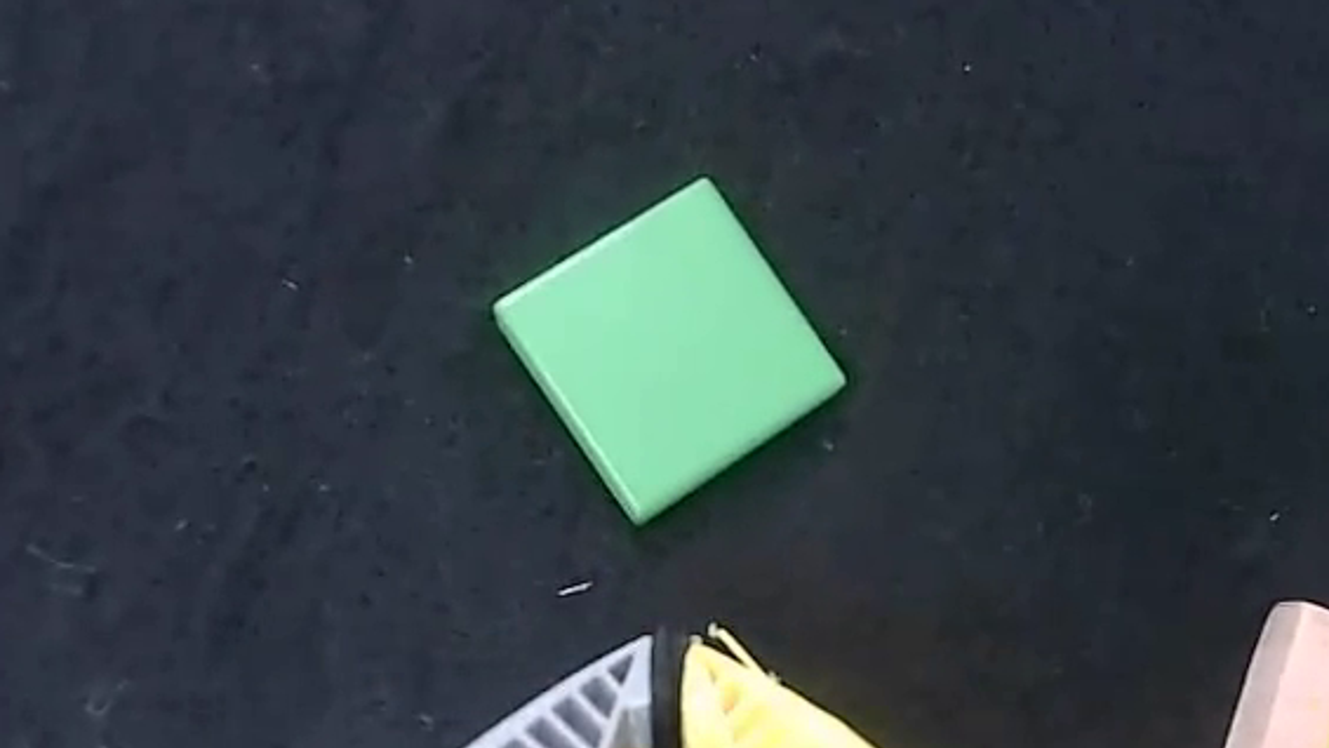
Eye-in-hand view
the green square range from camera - 6 inches
